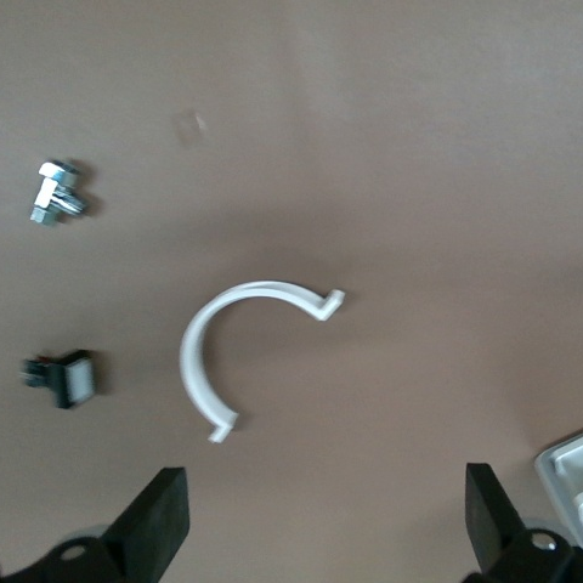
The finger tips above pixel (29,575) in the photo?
Yes.
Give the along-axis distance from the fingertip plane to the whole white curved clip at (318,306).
Approx. 26.5 centimeters.
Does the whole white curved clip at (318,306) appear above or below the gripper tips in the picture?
The whole white curved clip at (318,306) appears above the gripper tips in the picture.
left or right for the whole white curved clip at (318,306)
Easy: left.
